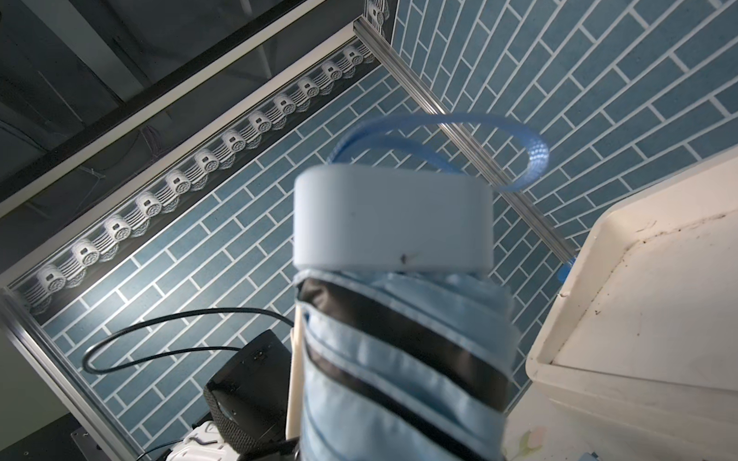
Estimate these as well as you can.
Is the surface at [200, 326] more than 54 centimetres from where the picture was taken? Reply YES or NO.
YES.
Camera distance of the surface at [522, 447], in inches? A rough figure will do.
21 inches.
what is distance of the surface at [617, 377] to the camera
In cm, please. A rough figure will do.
18 centimetres.
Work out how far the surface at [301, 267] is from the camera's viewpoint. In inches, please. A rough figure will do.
3 inches.
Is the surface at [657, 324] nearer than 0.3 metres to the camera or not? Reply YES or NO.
YES.
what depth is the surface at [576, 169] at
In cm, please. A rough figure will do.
66 centimetres.
